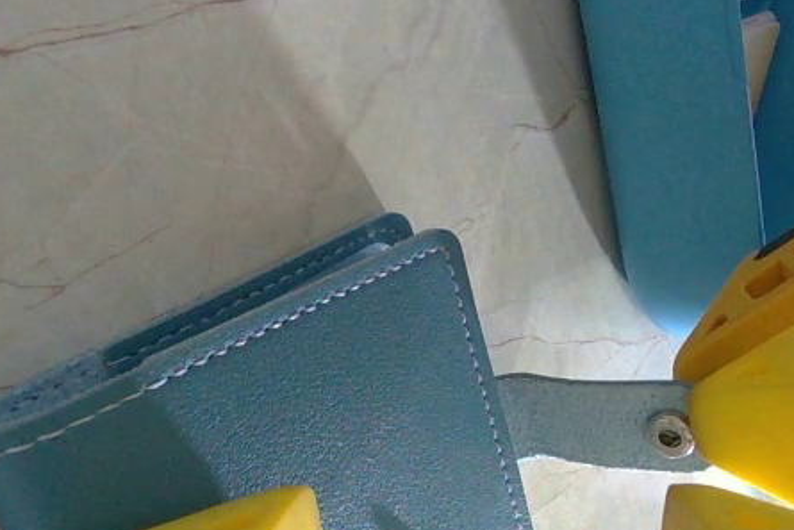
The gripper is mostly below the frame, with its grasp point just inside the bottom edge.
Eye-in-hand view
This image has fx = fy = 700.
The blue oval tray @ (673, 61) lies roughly 11.7 cm from the fingertips.
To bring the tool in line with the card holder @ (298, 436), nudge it left.
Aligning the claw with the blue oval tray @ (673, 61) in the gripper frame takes 4.4 cm right and 4.2 cm up.
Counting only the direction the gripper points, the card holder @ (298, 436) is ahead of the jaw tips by 0.7 cm.
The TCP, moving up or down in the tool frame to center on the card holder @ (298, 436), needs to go 0.9 cm up.
